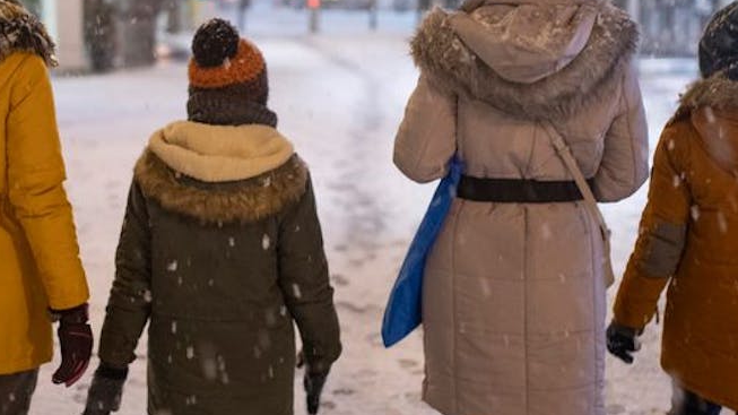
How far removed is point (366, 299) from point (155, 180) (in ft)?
15.0

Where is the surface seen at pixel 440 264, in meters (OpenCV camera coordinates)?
(0.18, 0.14, 4.03)

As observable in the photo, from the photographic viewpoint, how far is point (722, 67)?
4.27 metres

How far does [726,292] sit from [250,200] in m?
1.35

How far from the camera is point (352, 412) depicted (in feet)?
20.7

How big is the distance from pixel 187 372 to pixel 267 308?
0.81 ft

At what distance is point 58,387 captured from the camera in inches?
257

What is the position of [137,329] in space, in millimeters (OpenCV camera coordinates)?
(-558, 294, 3809)

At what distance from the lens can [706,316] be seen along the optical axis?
430 centimetres

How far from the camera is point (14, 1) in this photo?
393 cm

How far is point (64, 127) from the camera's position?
15.7 m

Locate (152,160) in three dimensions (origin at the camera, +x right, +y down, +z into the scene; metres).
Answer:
(-0.52, -0.11, 3.81)

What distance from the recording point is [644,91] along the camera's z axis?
2026cm

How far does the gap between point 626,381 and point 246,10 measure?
117ft

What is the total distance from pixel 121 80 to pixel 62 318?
61.2 ft

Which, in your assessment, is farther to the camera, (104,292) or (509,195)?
(104,292)

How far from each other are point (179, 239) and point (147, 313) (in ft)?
0.74

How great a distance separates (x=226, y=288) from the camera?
3761 millimetres

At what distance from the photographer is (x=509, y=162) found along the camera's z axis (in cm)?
391

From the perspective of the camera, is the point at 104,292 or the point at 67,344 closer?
the point at 67,344

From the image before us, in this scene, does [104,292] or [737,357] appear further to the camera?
[104,292]
